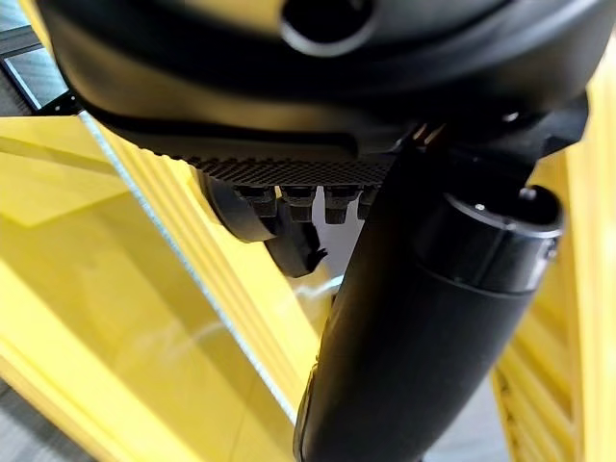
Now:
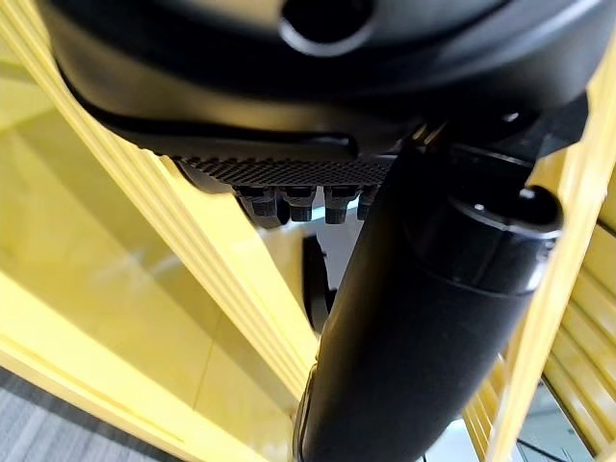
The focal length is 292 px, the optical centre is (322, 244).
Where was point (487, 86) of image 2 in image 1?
on the gripper
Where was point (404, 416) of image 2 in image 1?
on the gripper
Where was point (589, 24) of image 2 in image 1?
on the gripper
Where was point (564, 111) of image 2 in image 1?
on the gripper
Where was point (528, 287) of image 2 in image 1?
on the gripper
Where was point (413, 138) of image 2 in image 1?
on the gripper
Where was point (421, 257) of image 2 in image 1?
on the gripper
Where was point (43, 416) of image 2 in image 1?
out of view
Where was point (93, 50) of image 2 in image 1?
on the gripper
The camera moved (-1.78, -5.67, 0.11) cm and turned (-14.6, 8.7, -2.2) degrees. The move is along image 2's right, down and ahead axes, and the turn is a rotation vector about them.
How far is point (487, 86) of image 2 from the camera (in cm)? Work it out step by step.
In image 1: it moves with the camera, so can't triangulate
Estimated depth ≈ 4.9 cm
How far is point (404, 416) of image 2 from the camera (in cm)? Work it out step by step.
In image 1: it moves with the camera, so can't triangulate
Estimated depth ≈ 7.4 cm
